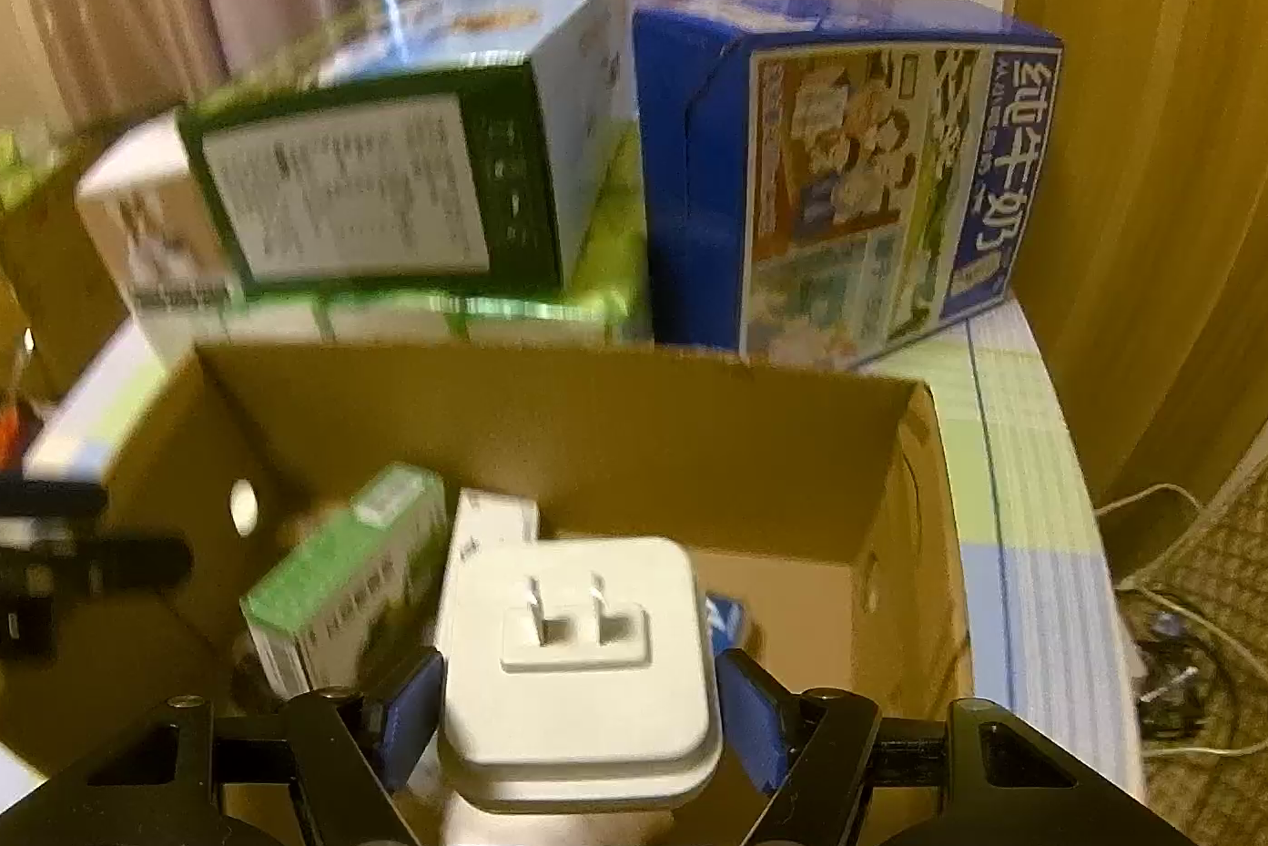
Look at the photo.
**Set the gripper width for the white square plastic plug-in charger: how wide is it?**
0.050 metres.

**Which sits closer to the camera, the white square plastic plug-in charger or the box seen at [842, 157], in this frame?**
The white square plastic plug-in charger.

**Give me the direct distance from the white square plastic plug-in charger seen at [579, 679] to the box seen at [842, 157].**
0.289 metres.

